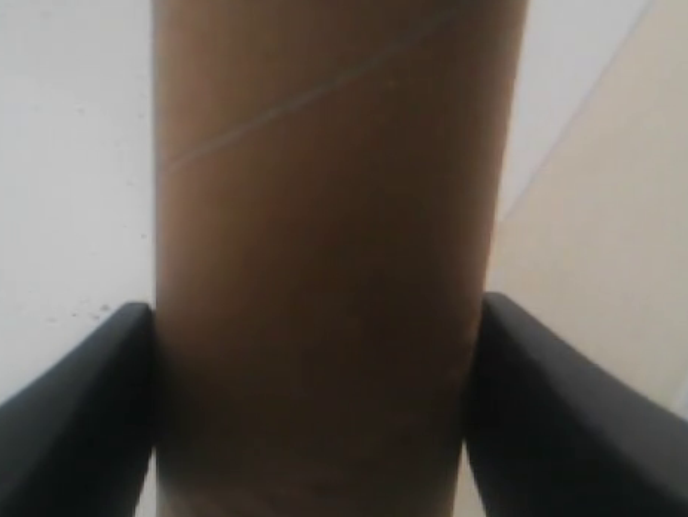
Question: Please tell me the depth of the spot at pixel (562, 92) as seen from the camera.
Answer: 77.1 cm

Question: How far away from the viewer does the spot at pixel (317, 211) sit?
Answer: 9.4 cm

Question: is the spot at pixel (28, 5) further away than 70 cm from cam
Answer yes or no.
Answer: no

Question: What depth would a depth sensor at the camera report for the spot at pixel (581, 107)?
Answer: 79.6 cm

